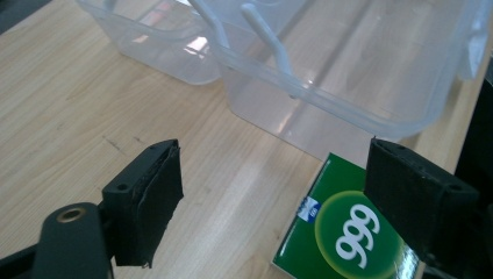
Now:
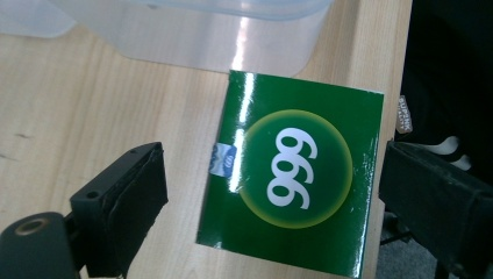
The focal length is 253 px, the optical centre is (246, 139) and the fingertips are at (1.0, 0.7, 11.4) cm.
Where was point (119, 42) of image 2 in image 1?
[234, 101]
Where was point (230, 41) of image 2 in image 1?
[317, 130]
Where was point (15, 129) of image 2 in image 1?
[135, 133]
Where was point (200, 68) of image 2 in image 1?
[286, 140]
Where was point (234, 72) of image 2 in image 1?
[330, 153]
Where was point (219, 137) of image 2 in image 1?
[310, 193]
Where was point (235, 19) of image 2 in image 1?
[328, 117]
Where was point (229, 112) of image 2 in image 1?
[322, 178]
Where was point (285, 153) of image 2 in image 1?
[355, 221]
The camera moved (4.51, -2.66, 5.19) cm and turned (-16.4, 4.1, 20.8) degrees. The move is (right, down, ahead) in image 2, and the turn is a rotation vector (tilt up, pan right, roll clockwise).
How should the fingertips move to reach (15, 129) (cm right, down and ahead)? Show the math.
Same point in image 1: (135, 133)
Lens distortion: small
Corrected for the turn = (135, 133) rotated by (16.4, -4.1, -20.8) degrees = (102, 105)
Shift in x = 102 - 15 = 87 px
Pixels from centre = 102 - 246 = -144 px
Depth = (focal length * move right - pixels from centre * move ahead) / shift = (253 * 4.51 - (-144) * 5.19) / 87 = (1141.03 - (-747.36)) / 87 = 1888.39 / 87 = 21.7 cm
Right of the camera: about -20.0 cm
Down from the camera: about -0.9 cm
From the fingertips = (right, down, depth) - fingertips = (-20.0, -0.9, 21.7) - (1.0, 0.7, 11.4) = (-21.0, -1.6, 10.3) cm
Between the fingers? no
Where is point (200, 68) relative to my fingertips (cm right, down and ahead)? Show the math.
Same point in image 1: (286, 140)
Lens distortion: small
Corrected for the turn = (286, 140) rotated by (16.4, -4.1, -20.8) degrees = (254, 56)
Shift in x = 254 - 200 = 54 px
Pixels from centre = 254 - 246 = 8 px
Depth = (focal length * move right - pixels from centre * move ahead) / shift = (253 * 4.51 - 8 * 5.19) / 54 = (1141.03 - 41.52) / 54 = 1099.51 / 54 = 20.4 cm
Right of the camera = (x - centre x) * depth / focal length = (200 - 246) * 20.4 / 253 = -3.7 cm
Down from the camera = (y - centre y) * depth / focal length = (68 - 139) * 20.4 / 253 = -5.7 cm
From the fingertips = (right, down, depth) - fingertips = (-3.7, -5.7, 20.4) - (1.0, 0.7, 11.4) = (-4.7, -6.4, 9.0) cm
Between the fingers? no
